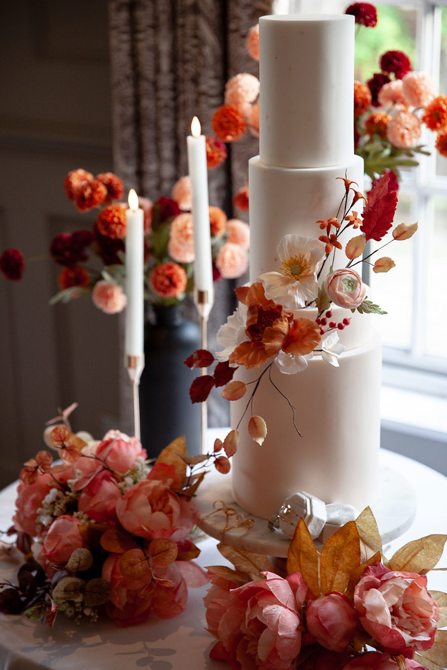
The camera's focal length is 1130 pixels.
How much distance separates the camera from the marble cake stand located at 274,540? Roughly is fine. Roughly 1.5 meters.
Please estimate the real-world length of the marble cake stand located at 274,540, taking its longest visible dimension. Roughly is fine. Roughly 0.3 meters.
Give the depth of the dark vase located at 168,383 relative to the camera. Roughly is fine. Roughly 1.8 meters.
